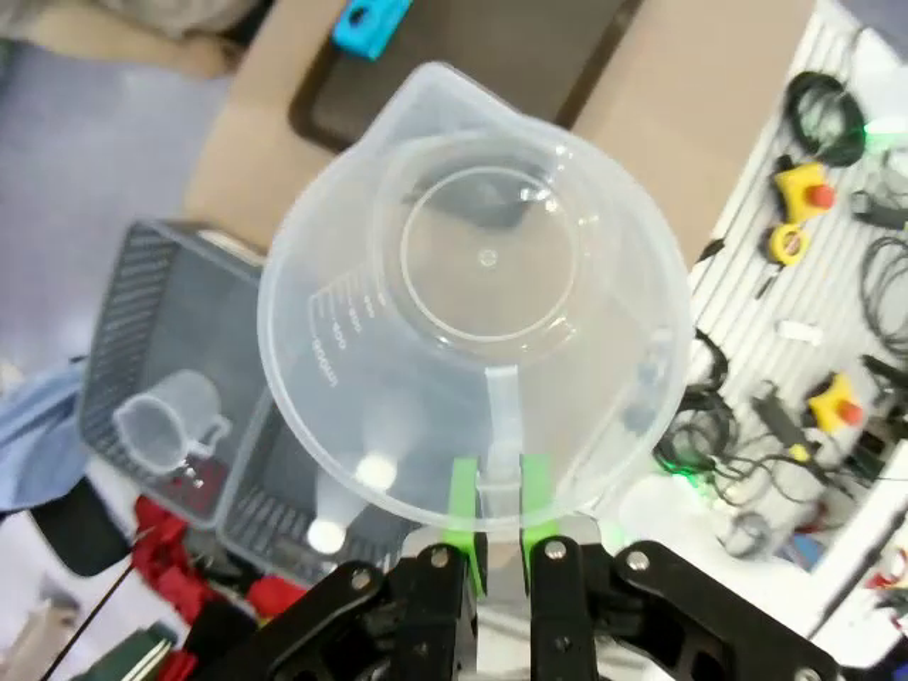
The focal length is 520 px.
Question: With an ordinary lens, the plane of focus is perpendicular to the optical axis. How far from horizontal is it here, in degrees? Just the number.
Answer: 16

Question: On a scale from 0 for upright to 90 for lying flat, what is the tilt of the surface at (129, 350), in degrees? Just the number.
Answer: 5

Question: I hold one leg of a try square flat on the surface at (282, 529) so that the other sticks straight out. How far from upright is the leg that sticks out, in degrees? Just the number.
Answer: 86

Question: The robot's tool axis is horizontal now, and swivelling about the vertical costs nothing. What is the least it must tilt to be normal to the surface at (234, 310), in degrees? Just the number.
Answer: 88

